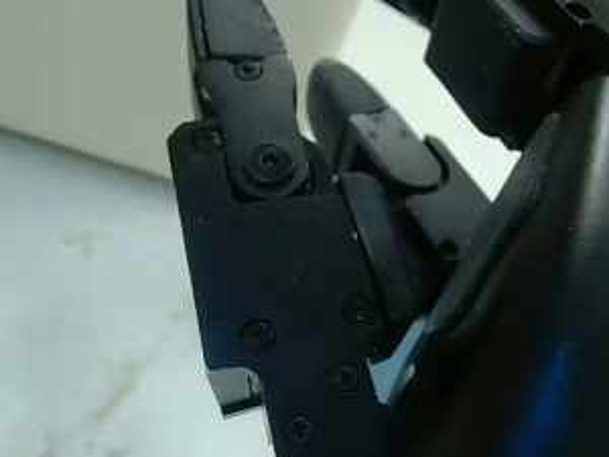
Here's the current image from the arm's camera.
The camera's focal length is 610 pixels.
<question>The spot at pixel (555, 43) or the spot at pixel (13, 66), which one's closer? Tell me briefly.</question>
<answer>the spot at pixel (555, 43)</answer>
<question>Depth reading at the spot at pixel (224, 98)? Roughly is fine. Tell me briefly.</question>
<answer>Depth: 0.09 m.</answer>
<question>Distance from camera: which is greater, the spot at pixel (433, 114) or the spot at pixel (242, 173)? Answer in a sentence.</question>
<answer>The spot at pixel (433, 114) lies farther out.</answer>
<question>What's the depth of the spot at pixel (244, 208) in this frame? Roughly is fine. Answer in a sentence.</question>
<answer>I'd say 0.08 m.</answer>
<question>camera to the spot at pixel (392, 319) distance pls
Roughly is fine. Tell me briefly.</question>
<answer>Roughly 0.08 m.</answer>
